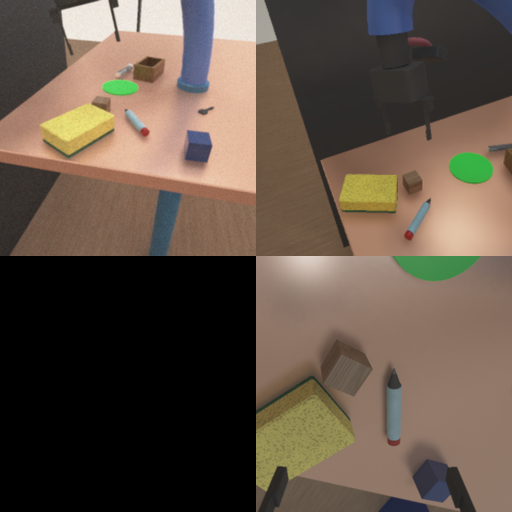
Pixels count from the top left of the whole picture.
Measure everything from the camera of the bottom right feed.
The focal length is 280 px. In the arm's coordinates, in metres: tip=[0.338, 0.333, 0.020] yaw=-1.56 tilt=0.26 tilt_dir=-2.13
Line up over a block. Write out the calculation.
Block: at (345, 368)
Going straight down, the gripper lands at: (339, 375)
Offset right in the picture ≈ 0.006 m
Offset up in the picture ≈ 0.006 m
Picture right, in the arm's axes = (cos(yaw), sin(yaw)) = (cos(-1.56), sin(-1.56)) = (0.011, -1.000)
Picture up, in the arm's axes = (-sin(yaw), cos(yaw)) = (1.000, 0.011)
Move = offset right × picture right + offset up × picture up = 0.006 × (0.011, -1.000) + 0.006 × (1.000, 0.011) = (0.006, -0.006) m
Goal = tip + move = (0.338, 0.333) + (0.006, -0.006) = (0.344, 0.327) m
Distance to move = √(0.006² + (-0.006)²) = 0.008 m
Lined up before the move (within 0.02 m)? 0.008 < 0.02, so yes
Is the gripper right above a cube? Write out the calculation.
Cube: at (432, 481)
Going straight down, the gripper lands at: (339, 375)
Offset right in the picture ≈ 0.111 m
Offset up in the picture ≈ -0.174 m
Picture right, in the arm's axes = (cos(yaw), sin(yaw)) = (cos(-1.56), sin(-1.56)) = (0.011, -1.000)
Picture up, in the arm's axes = (-sin(yaw), cos(yaw)) = (1.000, 0.011)
Move = offset right × picture right + offset up × picture up = 0.111 × (0.011, -1.000) + (-0.174) × (1.000, 0.011) = (-0.173, -0.113) m
Goal = tip + move = (0.338, 0.333) + (-0.173, -0.113) = (0.165, 0.220) m
Distance to move = √((-0.173)² + (-0.113)²) = 0.207 m
Lined up (within 0.02 m)? 0.207 ≥ 0.02, so no
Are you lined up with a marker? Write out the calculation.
Marker: at (393, 409)
Going straight down, the gripper lands at: (339, 375)
Offset right in the picture ≈ 0.058 m
Offset up in the picture ≈ -0.061 m
Picture right, in the arm's axes = (cos(yaw), sin(yaw)) = (cos(-1.56), sin(-1.56)) = (0.011, -1.000)
Picture up, in the arm's axes = (-sin(yaw), cos(yaw)) = (1.000, 0.011)
Move = offset right × picture right + offset up × picture up = 0.058 × (0.011, -1.000) + (-0.061) × (1.000, 0.011) = (-0.060, -0.059) m
Goal = tip + move = (0.338, 0.333) + (-0.060, -0.059) = (0.278, 0.274) m
Distance to move = √((-0.060)² + (-0.059)²) = 0.084 m
Lined up (within 0.02 m)? 0.084 ≥ 0.02, so no
